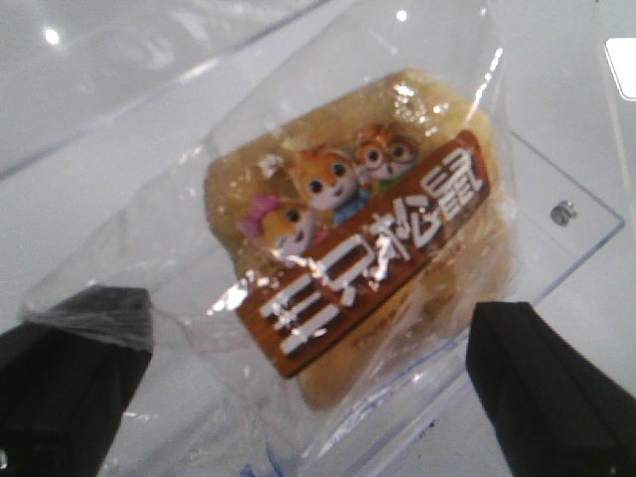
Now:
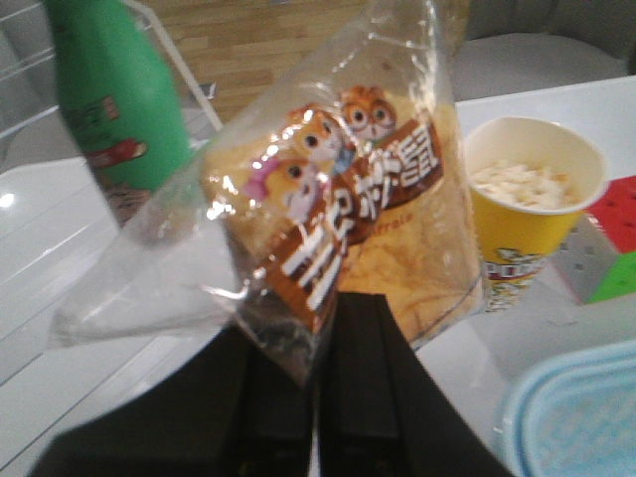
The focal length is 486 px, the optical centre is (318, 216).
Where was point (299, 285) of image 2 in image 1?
moved
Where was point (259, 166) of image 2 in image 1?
moved
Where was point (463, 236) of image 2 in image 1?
moved
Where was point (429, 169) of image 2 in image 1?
moved
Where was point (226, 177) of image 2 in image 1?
moved
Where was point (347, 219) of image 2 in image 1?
moved
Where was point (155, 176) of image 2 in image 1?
out of view
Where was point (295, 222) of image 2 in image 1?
moved
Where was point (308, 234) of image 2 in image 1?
moved
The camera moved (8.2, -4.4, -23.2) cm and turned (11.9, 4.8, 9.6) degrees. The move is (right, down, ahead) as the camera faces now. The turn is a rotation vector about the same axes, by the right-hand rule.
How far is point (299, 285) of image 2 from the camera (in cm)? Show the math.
Match in image 1: it moved, so can't triangulate
Depth by eye ~ 9.2 cm
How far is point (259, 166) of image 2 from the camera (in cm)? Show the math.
Match in image 1: it moved, so can't triangulate
Depth by eye ~ 9.9 cm
